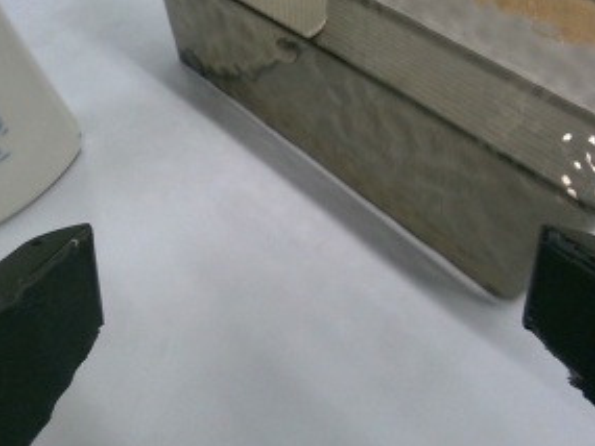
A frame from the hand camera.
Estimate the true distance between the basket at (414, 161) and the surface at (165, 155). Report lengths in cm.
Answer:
about 14.5 cm
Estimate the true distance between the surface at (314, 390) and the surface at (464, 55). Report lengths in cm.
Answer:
about 24.3 cm
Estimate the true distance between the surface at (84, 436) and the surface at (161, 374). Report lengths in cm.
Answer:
about 3.8 cm
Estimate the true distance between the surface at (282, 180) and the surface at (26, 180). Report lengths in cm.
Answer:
about 13.7 cm
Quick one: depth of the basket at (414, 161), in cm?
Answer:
about 19.4 cm
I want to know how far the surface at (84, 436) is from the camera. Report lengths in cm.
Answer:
about 18.2 cm
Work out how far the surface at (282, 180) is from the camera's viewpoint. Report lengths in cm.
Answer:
about 25.3 cm
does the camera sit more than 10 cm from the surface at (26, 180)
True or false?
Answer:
true
